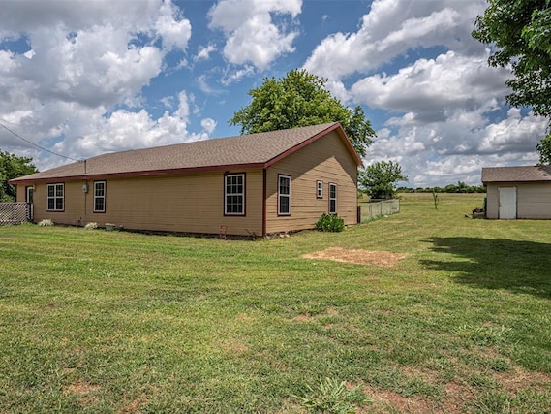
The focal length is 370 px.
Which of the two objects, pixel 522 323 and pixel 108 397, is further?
pixel 522 323

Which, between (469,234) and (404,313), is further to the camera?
(469,234)

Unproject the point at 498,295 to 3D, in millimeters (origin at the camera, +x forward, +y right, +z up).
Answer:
(5465, 3278, -1296)

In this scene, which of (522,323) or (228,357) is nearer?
(228,357)

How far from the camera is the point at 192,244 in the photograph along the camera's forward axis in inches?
438

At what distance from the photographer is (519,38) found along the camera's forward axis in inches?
352

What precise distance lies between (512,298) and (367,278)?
83.0 inches

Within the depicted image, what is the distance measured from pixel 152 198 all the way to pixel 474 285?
1262 centimetres

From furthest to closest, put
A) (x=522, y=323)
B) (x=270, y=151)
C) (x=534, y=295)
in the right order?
(x=270, y=151)
(x=534, y=295)
(x=522, y=323)

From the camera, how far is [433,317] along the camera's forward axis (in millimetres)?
4370

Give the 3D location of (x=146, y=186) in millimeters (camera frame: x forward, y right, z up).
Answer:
(15542, -5538, 880)

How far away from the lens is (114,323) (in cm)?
399

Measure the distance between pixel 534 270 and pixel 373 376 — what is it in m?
6.24

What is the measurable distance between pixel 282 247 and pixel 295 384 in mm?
7868

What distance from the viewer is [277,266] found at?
25.0 feet

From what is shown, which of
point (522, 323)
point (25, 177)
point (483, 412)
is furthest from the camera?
point (25, 177)

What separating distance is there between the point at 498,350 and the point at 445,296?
187 centimetres

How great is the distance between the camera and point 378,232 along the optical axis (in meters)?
15.1

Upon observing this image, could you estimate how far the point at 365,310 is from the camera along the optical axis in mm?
4562

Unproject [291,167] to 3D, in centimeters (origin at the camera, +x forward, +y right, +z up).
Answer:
(1411, 63, 154)

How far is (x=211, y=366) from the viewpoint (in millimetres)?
3011

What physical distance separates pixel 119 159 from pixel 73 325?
1805 cm

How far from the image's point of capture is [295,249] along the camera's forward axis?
1017 cm
